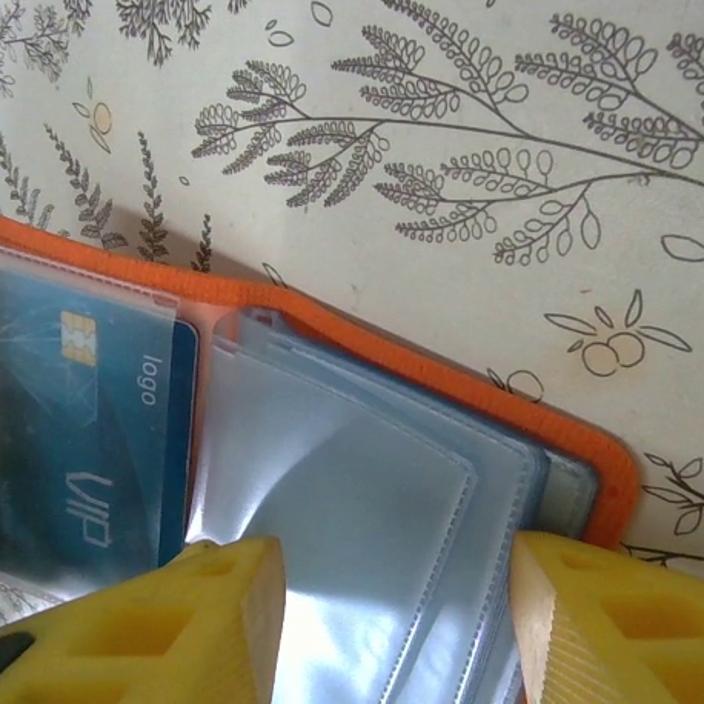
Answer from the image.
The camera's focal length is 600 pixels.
### If I'm the end effector, what's the offset to the blue credit card seen at 83,374 from my fingertips? Tell me briefly.
2.6 inches left, 0.5 inches up and 1.6 inches forward in the gripper frame.

